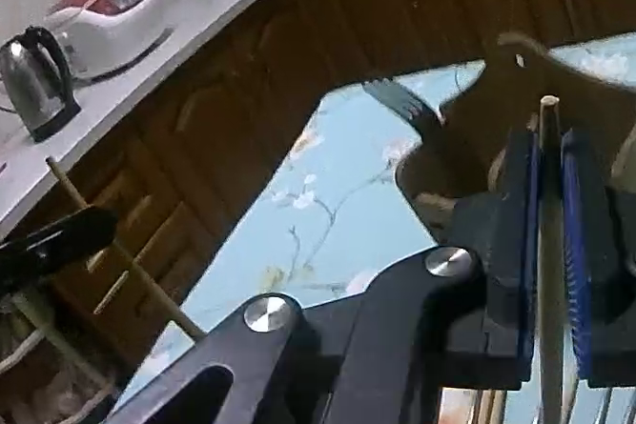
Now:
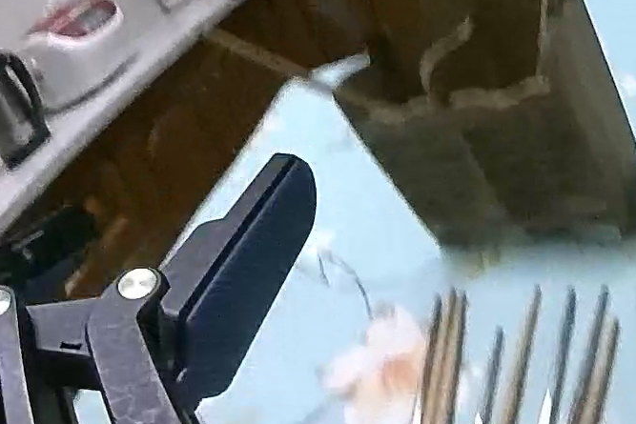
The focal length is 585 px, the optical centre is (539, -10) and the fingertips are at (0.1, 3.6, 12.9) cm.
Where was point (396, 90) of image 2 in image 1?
[457, 186]
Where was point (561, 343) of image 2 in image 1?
[597, 419]
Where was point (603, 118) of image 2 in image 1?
out of view
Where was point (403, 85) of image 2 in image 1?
[465, 181]
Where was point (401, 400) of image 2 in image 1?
out of view
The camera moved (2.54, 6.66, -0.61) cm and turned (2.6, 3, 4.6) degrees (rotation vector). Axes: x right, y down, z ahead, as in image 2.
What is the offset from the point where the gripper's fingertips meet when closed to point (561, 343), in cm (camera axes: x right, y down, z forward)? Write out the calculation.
Same point in image 1: (597, 419)
Lens distortion: too large to triangulate
Depth ≈ 24.1 cm
Right of the camera ≈ 1.0 cm
Down from the camera ≈ 16.8 cm
Offset = (right, down, depth) - fingertips = (1.0, 16.8, 24.1) - (0.1, 3.6, 12.9) = (0.9, 13.2, 11.2) cm
Between the fingers? no
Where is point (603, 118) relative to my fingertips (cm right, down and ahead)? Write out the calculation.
Same point in image 1: out of view, so can't triangulate
Depth ≈ 29.0 cm
Right of the camera ≈ 3.2 cm
Down from the camera ≈ 6.5 cm
Offset = (right, down, depth) - fingertips = (3.2, 6.5, 29.0) - (0.1, 3.6, 12.9) = (3.1, 2.9, 16.1) cm
Between the fingers? no
